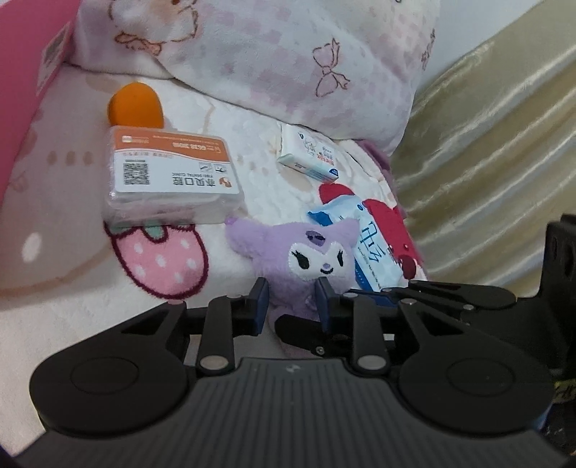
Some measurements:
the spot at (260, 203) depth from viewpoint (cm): 22.5
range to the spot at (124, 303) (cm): 11.8
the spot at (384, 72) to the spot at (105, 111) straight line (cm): 35.7
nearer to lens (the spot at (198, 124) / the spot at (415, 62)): spot at (198, 124)
